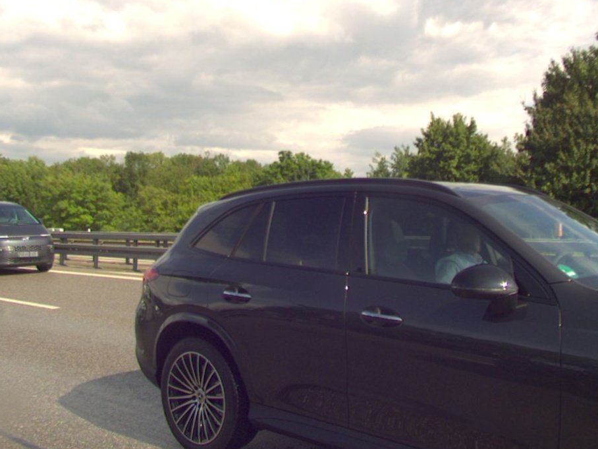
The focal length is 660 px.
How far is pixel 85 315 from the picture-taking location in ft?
32.4

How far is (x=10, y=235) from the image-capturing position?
57.1 feet

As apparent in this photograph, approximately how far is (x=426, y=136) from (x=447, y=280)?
36886mm

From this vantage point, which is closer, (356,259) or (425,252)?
(356,259)

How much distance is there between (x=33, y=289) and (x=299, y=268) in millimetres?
11612

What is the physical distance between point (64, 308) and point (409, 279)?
7875 millimetres

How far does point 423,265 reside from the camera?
14.0ft

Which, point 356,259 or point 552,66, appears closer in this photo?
point 356,259

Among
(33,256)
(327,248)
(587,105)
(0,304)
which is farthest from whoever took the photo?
(587,105)

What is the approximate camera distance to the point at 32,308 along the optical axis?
1078 centimetres

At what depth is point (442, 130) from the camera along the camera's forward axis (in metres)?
40.3

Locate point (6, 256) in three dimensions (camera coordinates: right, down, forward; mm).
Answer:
(-7618, 808, 17053)

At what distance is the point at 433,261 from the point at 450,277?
0.49ft

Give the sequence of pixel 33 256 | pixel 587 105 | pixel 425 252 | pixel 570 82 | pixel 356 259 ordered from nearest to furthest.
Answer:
pixel 356 259 → pixel 425 252 → pixel 33 256 → pixel 587 105 → pixel 570 82

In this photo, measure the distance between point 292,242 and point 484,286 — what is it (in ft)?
4.41

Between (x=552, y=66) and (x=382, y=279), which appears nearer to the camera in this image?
(x=382, y=279)

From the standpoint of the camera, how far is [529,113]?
118ft

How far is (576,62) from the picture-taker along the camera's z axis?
127 feet

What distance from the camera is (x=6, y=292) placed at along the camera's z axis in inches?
522

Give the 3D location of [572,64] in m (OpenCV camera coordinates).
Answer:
(16.37, -9.29, 39.30)

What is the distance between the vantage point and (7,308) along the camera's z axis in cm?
1079

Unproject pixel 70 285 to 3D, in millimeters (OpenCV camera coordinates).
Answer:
(-5069, 1303, 14576)

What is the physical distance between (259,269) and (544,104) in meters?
38.6
